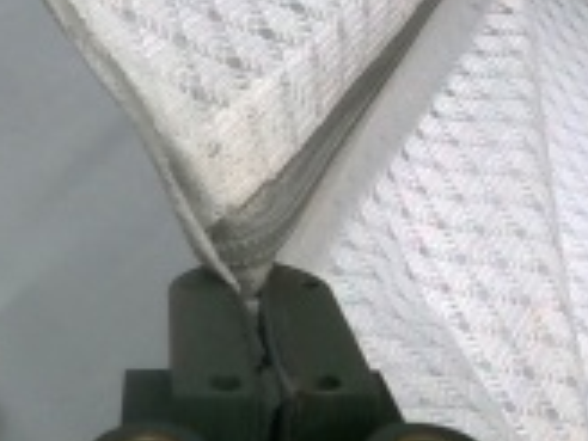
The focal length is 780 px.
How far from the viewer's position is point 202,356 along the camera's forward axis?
8.6cm

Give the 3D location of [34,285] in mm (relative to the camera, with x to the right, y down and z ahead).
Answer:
(-51, 13, 147)

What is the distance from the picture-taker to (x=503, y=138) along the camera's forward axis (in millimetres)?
199

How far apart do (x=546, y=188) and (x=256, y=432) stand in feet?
0.450

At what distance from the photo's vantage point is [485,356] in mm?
168

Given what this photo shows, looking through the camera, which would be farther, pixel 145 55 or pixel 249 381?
pixel 145 55

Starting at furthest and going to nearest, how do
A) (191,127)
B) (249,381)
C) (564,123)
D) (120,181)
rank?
(564,123)
(120,181)
(191,127)
(249,381)

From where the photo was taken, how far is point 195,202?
116mm

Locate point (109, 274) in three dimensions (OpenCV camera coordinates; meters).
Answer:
(-0.037, 0.011, 0.154)

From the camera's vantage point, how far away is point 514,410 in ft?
0.530

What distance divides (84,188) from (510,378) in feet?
0.320

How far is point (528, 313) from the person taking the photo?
17.7 cm

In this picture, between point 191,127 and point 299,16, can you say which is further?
point 299,16

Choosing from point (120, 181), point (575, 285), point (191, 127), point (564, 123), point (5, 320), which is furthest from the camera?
point (564, 123)

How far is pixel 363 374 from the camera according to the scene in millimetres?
84

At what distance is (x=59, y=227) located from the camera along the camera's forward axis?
0.511 ft

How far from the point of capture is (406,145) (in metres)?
0.187

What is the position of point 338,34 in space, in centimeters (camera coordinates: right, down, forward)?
(0.8, -3.6, 15.8)

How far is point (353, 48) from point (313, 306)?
7.7 centimetres

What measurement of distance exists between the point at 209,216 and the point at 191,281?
0.036 feet

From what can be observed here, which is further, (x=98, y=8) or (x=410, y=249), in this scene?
(x=410, y=249)

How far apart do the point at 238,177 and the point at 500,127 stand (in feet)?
0.328

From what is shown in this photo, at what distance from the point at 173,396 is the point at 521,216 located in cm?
13.0
